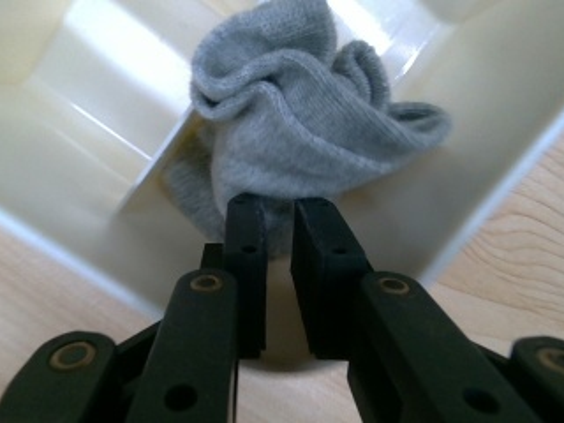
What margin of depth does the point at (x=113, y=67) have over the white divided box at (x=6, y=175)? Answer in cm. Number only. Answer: 5.5
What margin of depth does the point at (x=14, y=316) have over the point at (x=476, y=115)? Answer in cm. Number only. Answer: 5.1
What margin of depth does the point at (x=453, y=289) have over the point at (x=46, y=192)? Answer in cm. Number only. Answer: 9.0
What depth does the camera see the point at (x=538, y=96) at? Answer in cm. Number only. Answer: 8.4
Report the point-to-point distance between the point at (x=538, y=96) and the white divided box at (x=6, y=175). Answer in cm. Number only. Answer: 11.3
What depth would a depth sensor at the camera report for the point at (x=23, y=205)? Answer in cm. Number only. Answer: 7.2
